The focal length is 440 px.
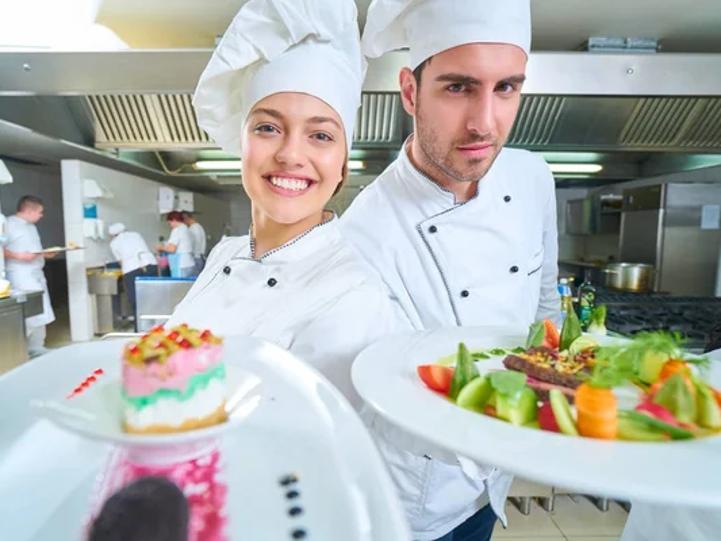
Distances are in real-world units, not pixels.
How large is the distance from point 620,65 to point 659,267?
3110mm

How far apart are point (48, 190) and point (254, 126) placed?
12.9m

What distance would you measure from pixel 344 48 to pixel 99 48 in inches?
103

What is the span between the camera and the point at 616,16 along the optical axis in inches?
112

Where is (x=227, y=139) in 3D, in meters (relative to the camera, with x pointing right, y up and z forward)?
(-0.43, 0.42, 1.41)

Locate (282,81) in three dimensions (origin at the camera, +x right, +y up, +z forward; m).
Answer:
(-0.19, 0.45, 1.03)

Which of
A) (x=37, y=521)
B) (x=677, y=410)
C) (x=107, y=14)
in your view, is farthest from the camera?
(x=107, y=14)

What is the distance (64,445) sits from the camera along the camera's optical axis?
2.15 feet

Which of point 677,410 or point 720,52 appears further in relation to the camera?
point 720,52

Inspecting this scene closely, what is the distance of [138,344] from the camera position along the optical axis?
71 centimetres

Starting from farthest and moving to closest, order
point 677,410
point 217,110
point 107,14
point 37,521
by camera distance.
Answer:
point 107,14 > point 217,110 > point 677,410 > point 37,521

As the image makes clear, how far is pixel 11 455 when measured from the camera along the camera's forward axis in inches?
24.4

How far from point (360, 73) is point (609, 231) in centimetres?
642

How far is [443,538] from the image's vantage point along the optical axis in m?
1.22

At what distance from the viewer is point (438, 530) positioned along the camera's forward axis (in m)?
1.20

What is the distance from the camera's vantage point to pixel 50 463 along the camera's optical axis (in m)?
0.62

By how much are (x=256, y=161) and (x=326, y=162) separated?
0.54 ft

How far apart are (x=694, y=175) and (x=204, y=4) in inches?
237

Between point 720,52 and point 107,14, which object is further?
point 720,52

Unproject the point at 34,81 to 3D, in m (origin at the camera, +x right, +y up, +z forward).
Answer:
(-2.26, 1.31, 2.96)

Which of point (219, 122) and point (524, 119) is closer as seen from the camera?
point (219, 122)

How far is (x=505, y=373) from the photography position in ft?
2.46

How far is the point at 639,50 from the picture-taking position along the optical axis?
313 centimetres
